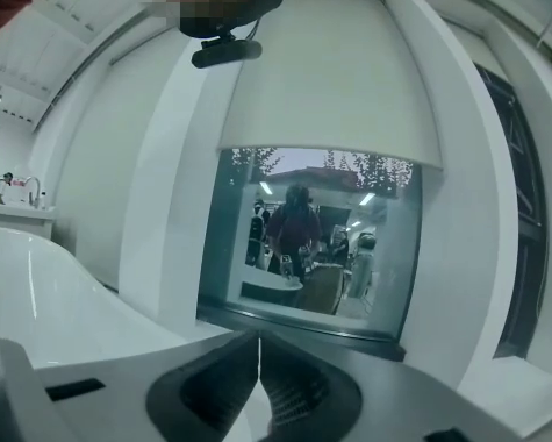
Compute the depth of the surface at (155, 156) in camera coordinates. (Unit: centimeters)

The camera is 46.3 centimeters from the surface at (155, 156).

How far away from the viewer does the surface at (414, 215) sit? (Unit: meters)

About 0.651 meters from the camera.

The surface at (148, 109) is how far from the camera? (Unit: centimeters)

Estimated at 72.7 centimeters.

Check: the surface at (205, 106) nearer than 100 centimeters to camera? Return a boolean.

true

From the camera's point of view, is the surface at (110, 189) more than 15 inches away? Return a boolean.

true

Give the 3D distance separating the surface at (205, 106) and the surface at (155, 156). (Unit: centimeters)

Roughly 22.8 centimeters in a straight line.

